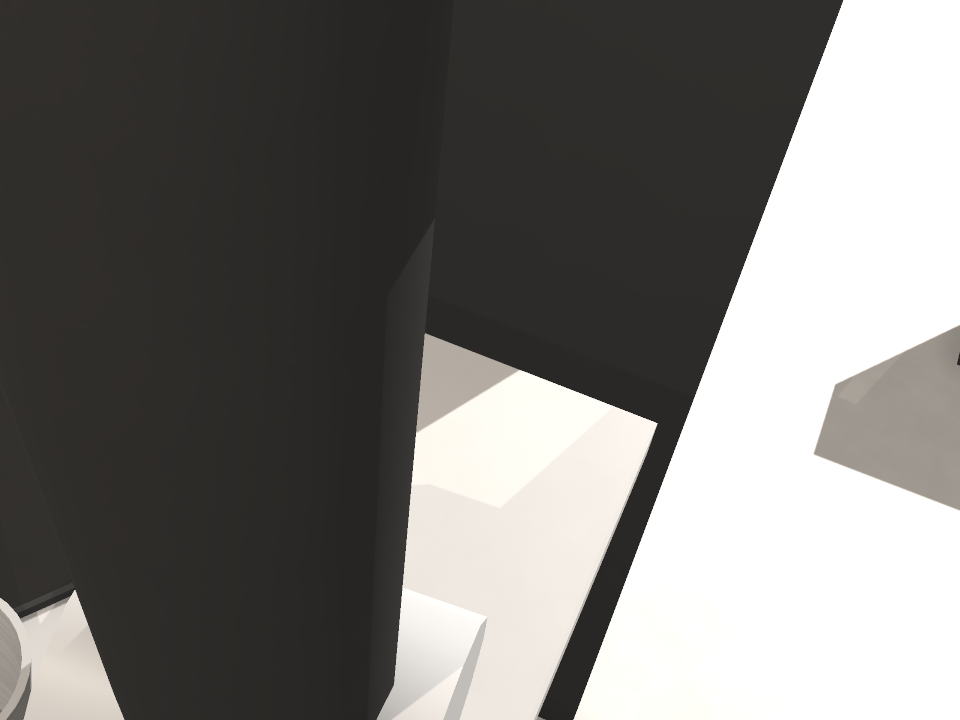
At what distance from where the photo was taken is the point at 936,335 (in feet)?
5.705

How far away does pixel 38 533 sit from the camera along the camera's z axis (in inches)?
25.27

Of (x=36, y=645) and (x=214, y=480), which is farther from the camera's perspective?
(x=36, y=645)

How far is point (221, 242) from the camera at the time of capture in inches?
7.51

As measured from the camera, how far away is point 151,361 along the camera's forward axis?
0.694 feet

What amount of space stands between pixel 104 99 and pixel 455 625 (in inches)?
11.68

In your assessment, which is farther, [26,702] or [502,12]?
[502,12]

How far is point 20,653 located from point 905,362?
138.0cm

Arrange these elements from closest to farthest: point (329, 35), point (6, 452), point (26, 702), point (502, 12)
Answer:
1. point (329, 35)
2. point (26, 702)
3. point (6, 452)
4. point (502, 12)

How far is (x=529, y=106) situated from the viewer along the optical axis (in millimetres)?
856

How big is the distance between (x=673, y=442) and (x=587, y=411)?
28.4 centimetres

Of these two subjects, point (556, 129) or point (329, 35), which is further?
point (556, 129)

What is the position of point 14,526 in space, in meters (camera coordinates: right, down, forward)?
(-0.207, 0.074, 0.643)

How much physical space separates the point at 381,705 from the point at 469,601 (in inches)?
9.96

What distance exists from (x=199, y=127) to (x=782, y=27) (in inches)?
24.94

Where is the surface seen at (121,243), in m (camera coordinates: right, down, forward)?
(-0.047, -0.015, 0.188)

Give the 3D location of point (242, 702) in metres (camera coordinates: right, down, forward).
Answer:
(-0.055, 0.079, 0.332)

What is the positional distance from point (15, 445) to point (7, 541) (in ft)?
0.175

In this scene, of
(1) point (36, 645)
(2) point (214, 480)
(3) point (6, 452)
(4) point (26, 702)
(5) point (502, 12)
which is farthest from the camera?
(5) point (502, 12)

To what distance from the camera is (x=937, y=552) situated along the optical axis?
4.999 feet

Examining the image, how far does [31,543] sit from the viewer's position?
638mm

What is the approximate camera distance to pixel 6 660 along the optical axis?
0.517 meters

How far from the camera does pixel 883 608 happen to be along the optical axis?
146.8 cm
